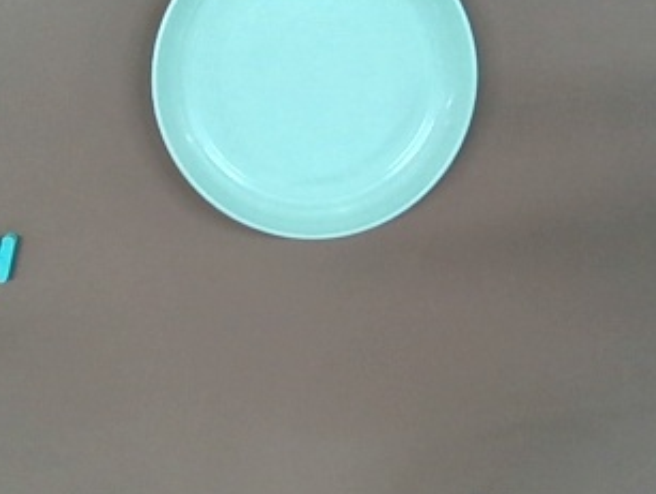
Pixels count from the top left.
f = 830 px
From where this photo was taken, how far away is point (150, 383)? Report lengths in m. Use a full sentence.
The camera sees point (150, 383) at a depth of 0.59m.
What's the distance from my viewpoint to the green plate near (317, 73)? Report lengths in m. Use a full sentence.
Looking through the camera, the green plate near (317, 73) is about 0.52m away.
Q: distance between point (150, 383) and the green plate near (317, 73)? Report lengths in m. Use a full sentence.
The Euclidean distance from point (150, 383) to the green plate near (317, 73) measures 0.25m.
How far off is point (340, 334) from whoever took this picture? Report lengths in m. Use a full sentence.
Relative to the camera, point (340, 334) sits at a depth of 0.59m.
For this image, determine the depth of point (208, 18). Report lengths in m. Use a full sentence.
Looking through the camera, point (208, 18) is about 0.50m away.
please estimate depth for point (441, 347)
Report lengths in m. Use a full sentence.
Point (441, 347) lies at roughly 0.60m from the camera.
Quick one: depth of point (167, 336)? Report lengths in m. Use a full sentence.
In this image, the depth of point (167, 336) is roughly 0.58m.
